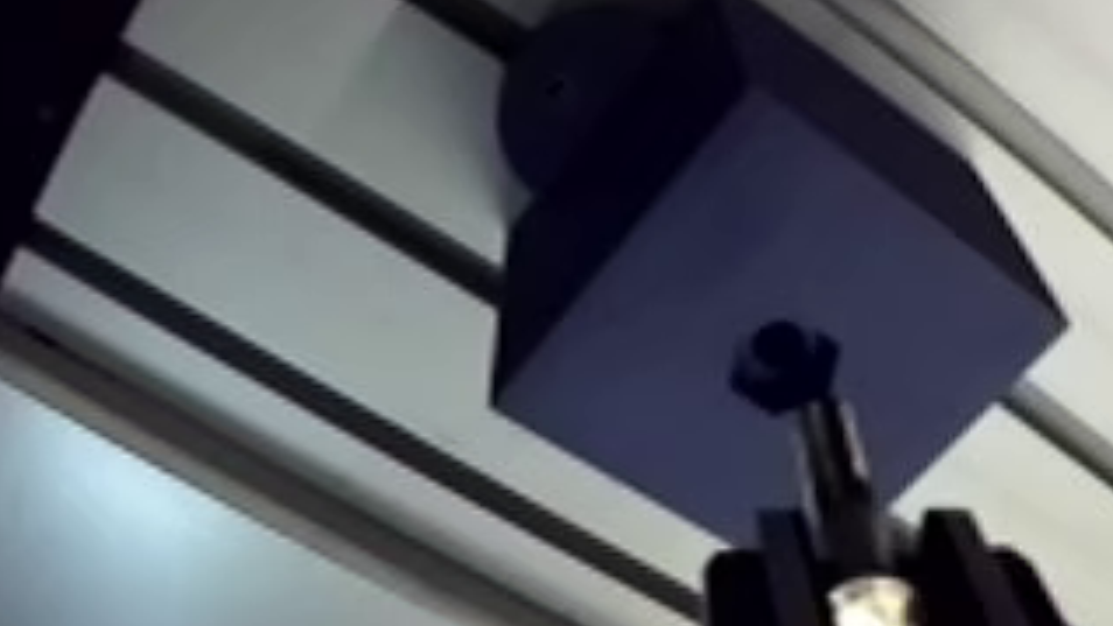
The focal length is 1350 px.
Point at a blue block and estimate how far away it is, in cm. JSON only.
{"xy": [754, 201], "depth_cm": 21.6}
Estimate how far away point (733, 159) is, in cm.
21.2
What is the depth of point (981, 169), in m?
0.291
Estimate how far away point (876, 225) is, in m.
0.219
